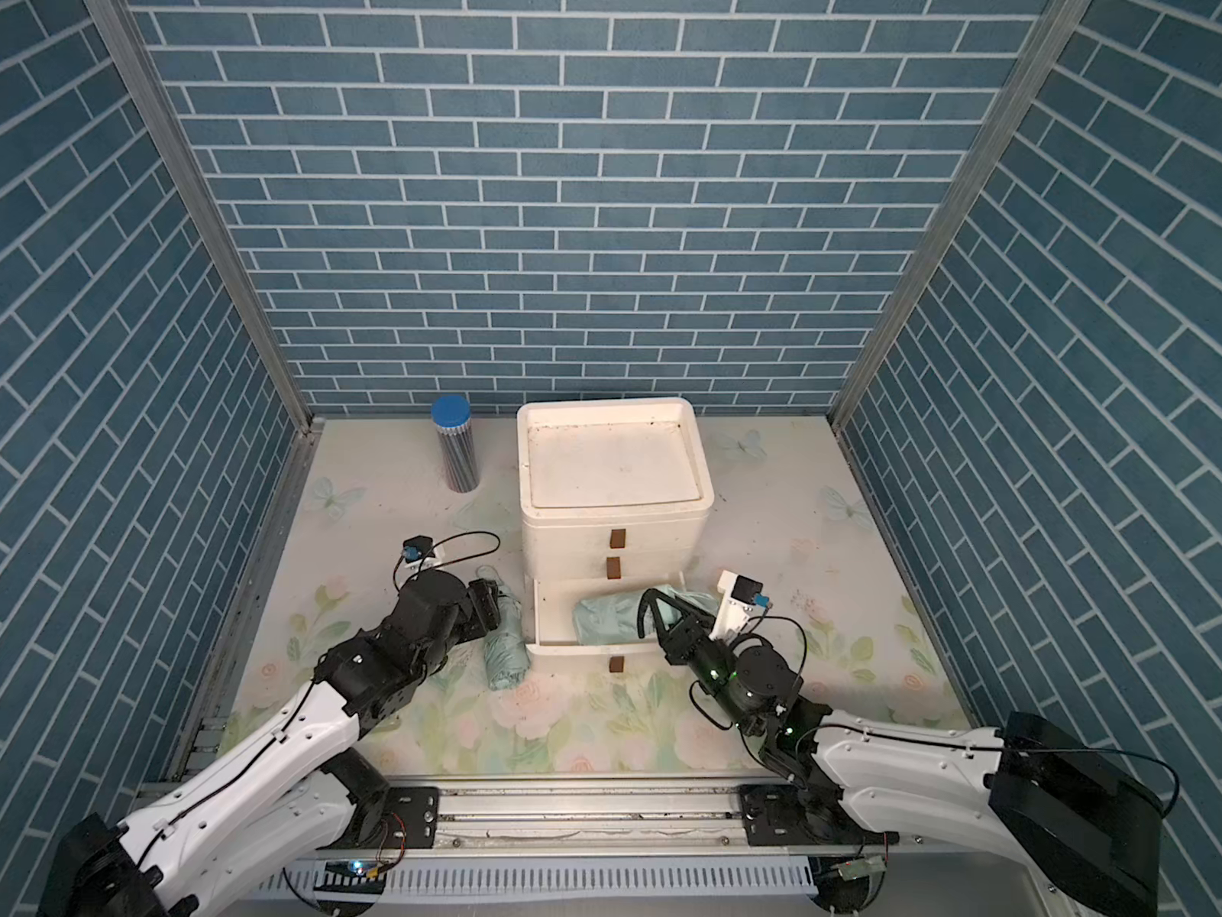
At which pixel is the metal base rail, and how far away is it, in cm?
(478, 819), 76.7 cm
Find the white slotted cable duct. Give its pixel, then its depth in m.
(731, 877), 0.716 m
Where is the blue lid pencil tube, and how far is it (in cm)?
(450, 414), 96.1 cm
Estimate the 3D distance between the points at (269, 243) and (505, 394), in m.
0.52
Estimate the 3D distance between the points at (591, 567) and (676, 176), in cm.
62.4
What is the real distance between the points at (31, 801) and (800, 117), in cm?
128.4
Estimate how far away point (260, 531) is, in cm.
109.7
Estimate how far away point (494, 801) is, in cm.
77.8
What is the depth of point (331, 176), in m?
0.88
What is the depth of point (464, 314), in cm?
106.9
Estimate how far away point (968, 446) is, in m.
0.90
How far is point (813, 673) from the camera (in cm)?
89.0
